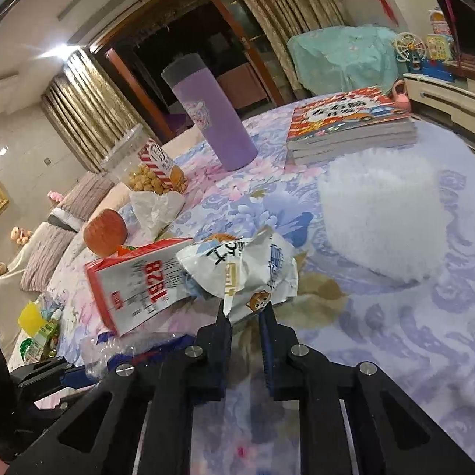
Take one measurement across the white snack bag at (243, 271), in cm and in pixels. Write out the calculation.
Physical size ≈ 4.0 cm
Edge pixels: (229, 240), (260, 309)
Apparent size = √((260 - 229)² + (309 - 240)²) = 76 px
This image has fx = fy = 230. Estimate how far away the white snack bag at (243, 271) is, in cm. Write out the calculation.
Depth = focal length · physical size / apparent size = 230 · 4.0 / 76 = 12.1 cm
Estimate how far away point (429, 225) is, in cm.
8.6
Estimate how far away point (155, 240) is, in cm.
31.7
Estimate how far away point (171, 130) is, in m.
2.418
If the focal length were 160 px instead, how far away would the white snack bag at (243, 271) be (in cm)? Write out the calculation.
Depth = focal length · physical size / apparent size = 160 · 4.0 / 76 = 8.4 cm
